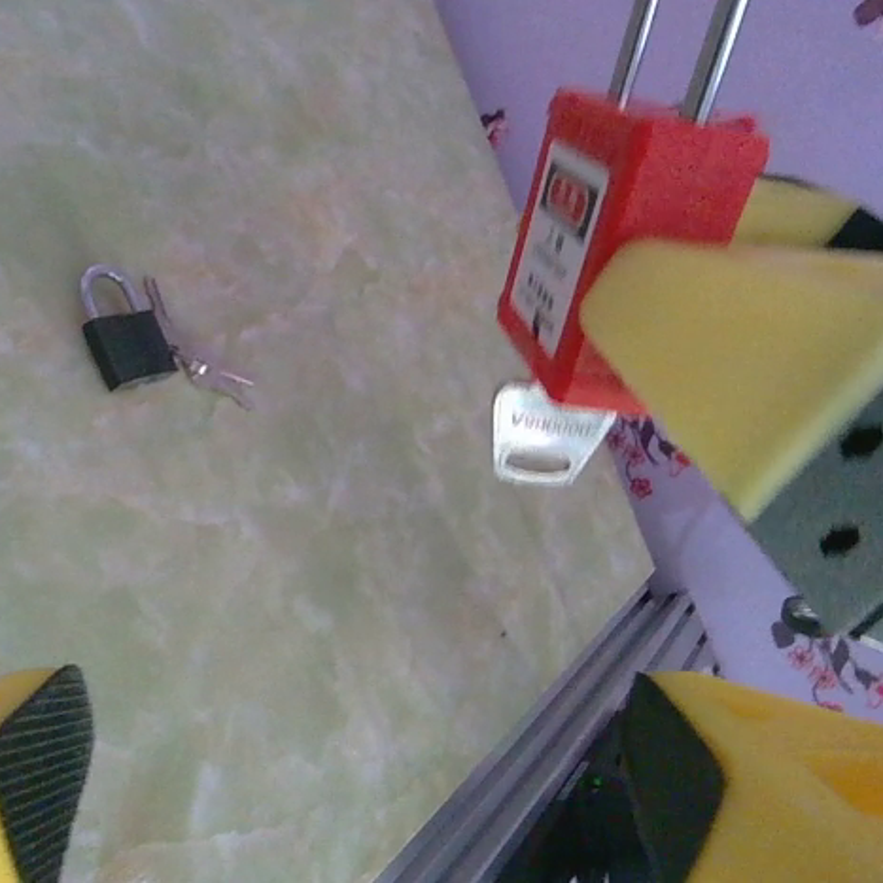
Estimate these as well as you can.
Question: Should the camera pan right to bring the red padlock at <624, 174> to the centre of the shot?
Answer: yes

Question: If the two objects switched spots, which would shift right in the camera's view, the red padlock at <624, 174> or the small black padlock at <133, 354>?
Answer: the small black padlock

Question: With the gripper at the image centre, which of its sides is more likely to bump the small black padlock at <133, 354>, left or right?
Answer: left

